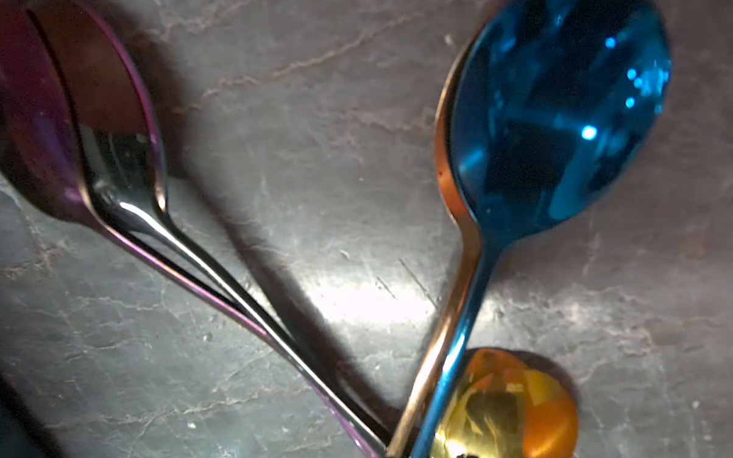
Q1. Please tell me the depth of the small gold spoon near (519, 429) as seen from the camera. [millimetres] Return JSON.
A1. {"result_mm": 118}

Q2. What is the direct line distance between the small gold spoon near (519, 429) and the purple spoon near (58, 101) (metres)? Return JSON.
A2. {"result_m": 0.144}

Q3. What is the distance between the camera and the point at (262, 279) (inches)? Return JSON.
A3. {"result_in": 5.2}

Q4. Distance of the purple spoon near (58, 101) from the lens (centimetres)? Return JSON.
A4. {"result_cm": 10.7}

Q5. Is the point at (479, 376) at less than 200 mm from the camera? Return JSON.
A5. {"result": true}

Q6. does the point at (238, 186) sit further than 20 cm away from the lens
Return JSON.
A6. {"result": false}

